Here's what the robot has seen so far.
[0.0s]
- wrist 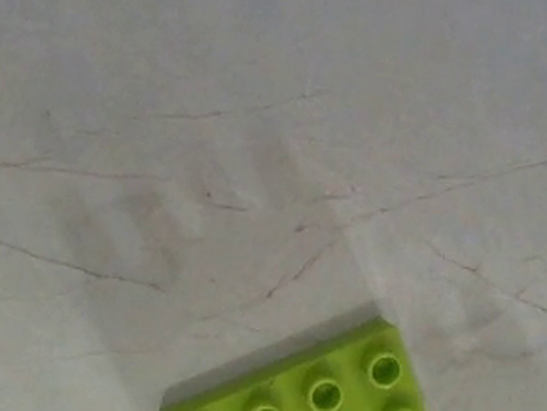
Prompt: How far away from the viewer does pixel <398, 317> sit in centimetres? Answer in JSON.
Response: {"result_cm": 19.9}

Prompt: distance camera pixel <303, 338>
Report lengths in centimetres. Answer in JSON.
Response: {"result_cm": 19.3}

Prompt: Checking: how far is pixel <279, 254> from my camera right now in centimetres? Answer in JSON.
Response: {"result_cm": 19.0}

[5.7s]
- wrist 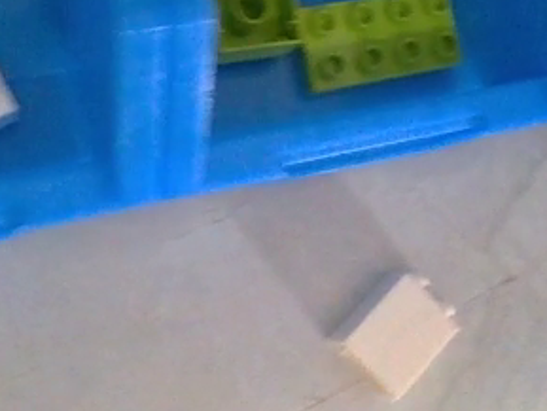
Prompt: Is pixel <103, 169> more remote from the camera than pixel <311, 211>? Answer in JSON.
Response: {"result": false}

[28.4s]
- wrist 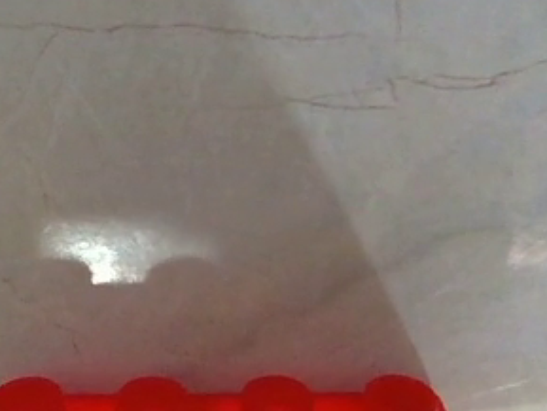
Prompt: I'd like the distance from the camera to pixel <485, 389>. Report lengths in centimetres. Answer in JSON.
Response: {"result_cm": 10.6}

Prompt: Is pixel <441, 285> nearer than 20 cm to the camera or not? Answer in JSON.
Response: {"result": true}

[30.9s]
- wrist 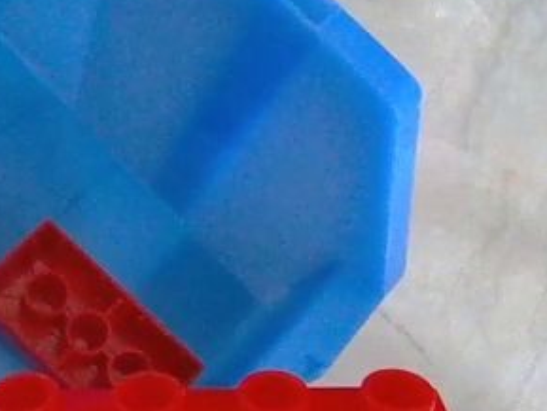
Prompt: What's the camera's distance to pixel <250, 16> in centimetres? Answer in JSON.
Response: {"result_cm": 17.1}

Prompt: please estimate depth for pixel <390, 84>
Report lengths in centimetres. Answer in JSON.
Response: {"result_cm": 16.4}

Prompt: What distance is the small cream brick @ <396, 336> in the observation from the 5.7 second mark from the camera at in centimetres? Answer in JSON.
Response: {"result_cm": 28.4}

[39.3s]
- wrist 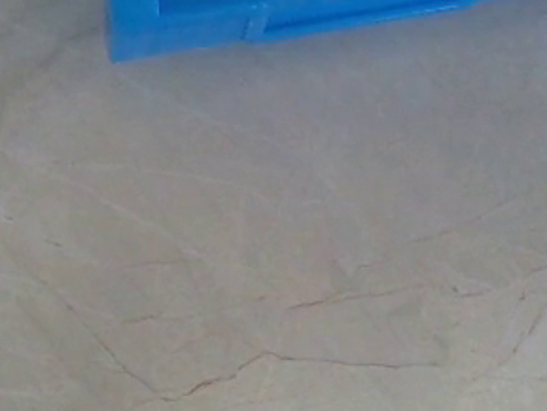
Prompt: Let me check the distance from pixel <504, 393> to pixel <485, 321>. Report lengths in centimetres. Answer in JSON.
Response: {"result_cm": 2.5}

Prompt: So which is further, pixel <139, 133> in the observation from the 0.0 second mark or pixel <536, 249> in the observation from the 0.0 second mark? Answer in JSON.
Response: {"result": "pixel <536, 249> in the observation from the 0.0 second mark"}

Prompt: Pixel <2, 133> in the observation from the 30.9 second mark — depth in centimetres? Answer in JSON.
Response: {"result_cm": 24.2}

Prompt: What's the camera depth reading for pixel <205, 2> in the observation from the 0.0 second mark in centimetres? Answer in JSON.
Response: {"result_cm": 18.0}

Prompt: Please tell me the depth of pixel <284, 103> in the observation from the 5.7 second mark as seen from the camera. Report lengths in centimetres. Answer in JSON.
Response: {"result_cm": 28.8}

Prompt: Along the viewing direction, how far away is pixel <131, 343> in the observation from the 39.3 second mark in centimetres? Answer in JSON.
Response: {"result_cm": 23.0}

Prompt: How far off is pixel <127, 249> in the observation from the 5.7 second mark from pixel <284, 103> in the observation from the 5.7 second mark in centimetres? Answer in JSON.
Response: {"result_cm": 8.1}

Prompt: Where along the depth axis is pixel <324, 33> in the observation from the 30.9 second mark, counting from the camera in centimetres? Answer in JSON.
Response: {"result_cm": 16.3}

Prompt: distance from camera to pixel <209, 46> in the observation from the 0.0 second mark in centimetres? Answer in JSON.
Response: {"result_cm": 18.1}

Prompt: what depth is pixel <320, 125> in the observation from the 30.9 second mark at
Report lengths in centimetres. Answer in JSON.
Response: {"result_cm": 17.9}

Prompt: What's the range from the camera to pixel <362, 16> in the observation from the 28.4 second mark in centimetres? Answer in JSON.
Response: {"result_cm": 8.4}

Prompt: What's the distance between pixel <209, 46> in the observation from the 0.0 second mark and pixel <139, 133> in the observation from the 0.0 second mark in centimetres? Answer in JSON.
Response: {"result_cm": 2.7}

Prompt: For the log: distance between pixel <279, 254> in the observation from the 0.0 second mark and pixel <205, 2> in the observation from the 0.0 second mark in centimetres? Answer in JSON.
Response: {"result_cm": 6.4}

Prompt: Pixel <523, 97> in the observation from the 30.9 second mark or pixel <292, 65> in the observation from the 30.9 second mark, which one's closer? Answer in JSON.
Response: {"result": "pixel <292, 65> in the observation from the 30.9 second mark"}

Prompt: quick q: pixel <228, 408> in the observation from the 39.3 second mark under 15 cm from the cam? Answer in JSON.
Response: {"result": false}

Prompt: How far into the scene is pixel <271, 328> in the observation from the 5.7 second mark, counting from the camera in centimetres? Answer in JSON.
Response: {"result_cm": 28.4}

